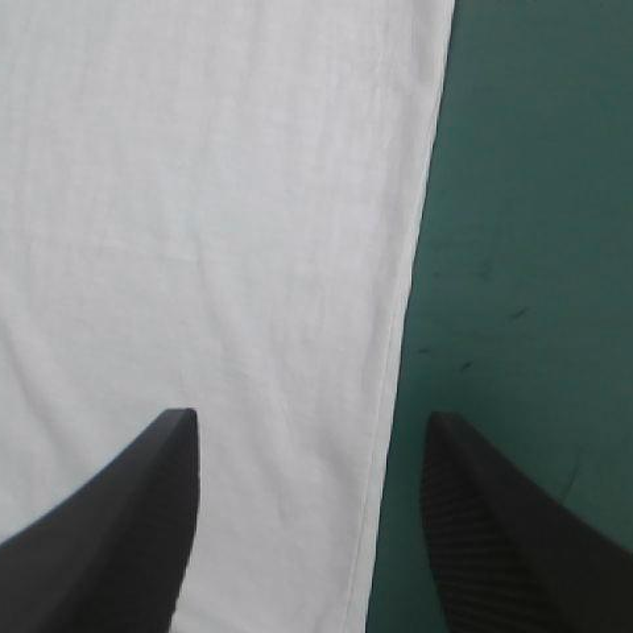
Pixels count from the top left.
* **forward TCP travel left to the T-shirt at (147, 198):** 0.22 m
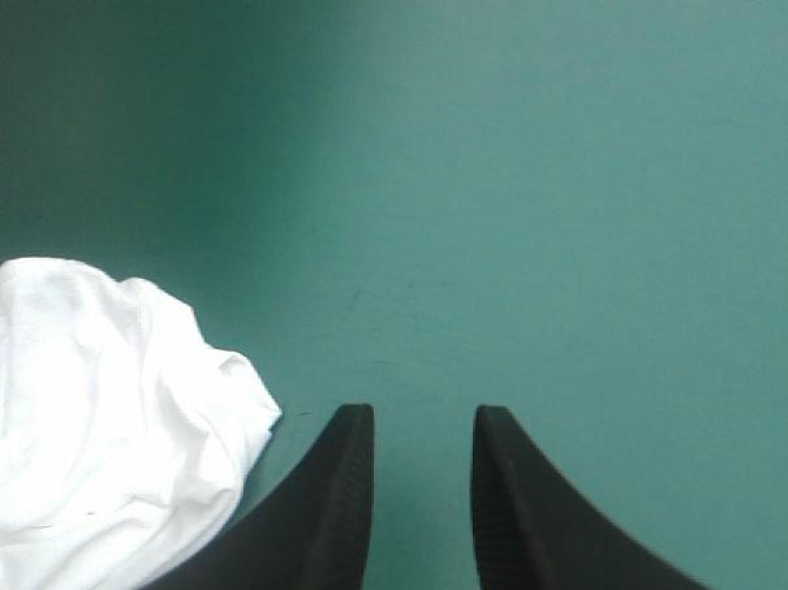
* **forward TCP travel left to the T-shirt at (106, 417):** 0.23 m
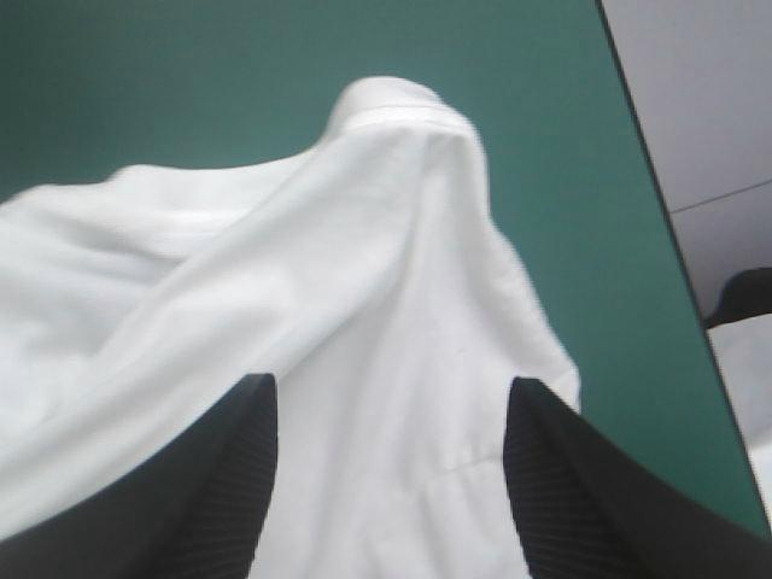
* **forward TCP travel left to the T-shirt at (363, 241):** 0.11 m
